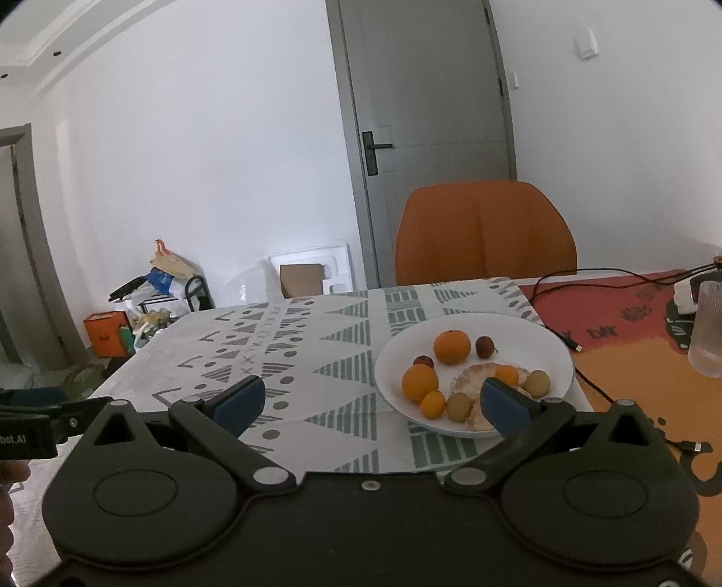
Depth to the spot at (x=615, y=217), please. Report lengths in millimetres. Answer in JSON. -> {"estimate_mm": 841}
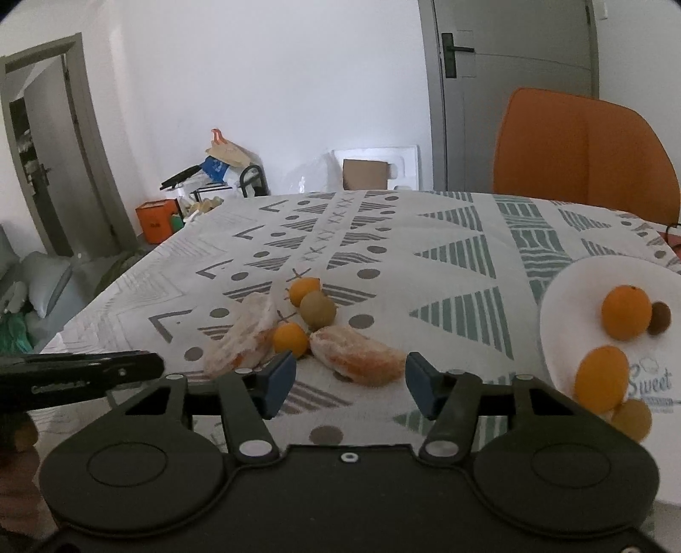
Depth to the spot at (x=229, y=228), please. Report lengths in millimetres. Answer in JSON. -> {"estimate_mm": 416}
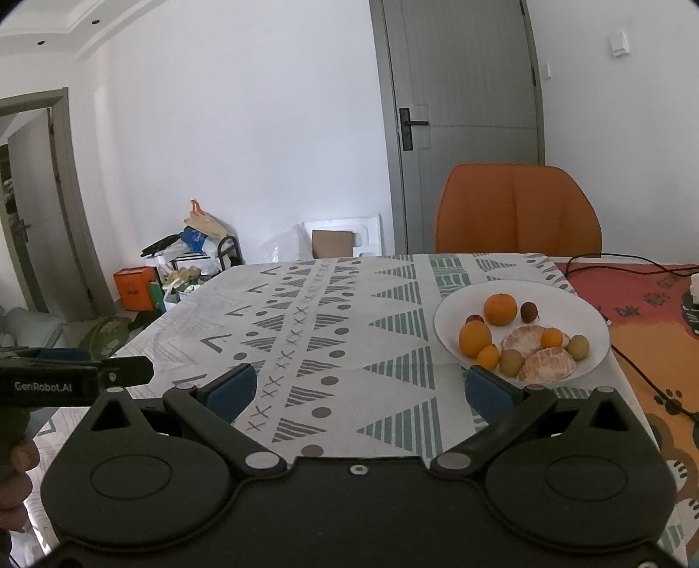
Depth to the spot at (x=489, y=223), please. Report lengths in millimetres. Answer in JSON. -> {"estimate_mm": 797}
